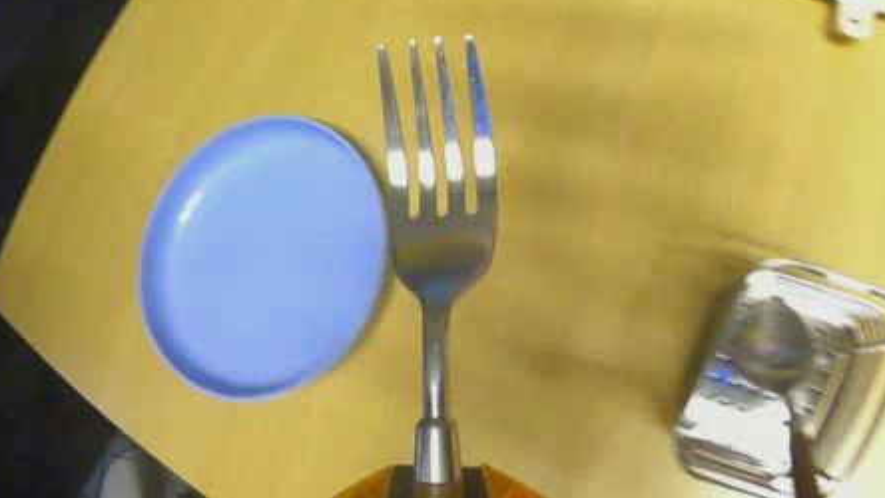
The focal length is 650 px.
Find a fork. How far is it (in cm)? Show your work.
Pixel: (433, 242)
Opposite edges: (394, 263), (492, 258)
Apparent size = √((492 − 394)² + (263 − 258)²) = 98 px
True size ≈ 2.4 cm
Distance from the camera = focal length × true size ÷ apparent size = 650 × 2.4 ÷ 98 = 15.9 cm
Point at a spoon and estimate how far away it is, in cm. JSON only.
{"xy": [770, 357], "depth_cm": 26.1}
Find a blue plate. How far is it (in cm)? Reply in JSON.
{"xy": [264, 232], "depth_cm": 43.1}
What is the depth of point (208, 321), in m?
0.428
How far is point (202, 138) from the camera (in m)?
0.489
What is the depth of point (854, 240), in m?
0.293
